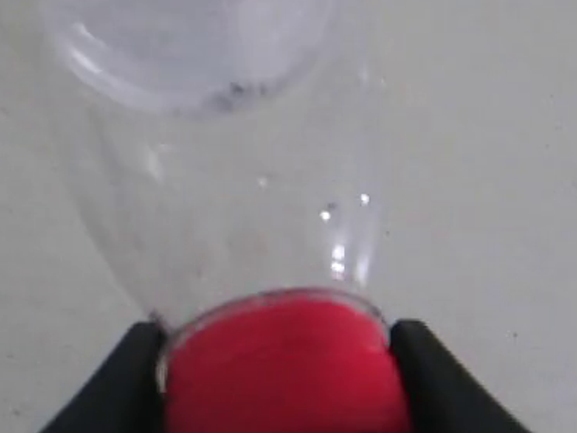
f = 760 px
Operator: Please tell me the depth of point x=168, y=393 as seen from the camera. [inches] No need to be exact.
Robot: 4 in
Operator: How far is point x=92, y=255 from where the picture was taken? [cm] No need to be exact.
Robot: 24 cm
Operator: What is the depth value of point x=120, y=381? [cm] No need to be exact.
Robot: 10 cm
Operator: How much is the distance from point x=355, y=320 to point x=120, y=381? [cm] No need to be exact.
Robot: 3 cm
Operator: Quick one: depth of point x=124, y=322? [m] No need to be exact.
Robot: 0.24 m
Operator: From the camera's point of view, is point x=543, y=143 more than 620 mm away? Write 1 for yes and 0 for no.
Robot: 0
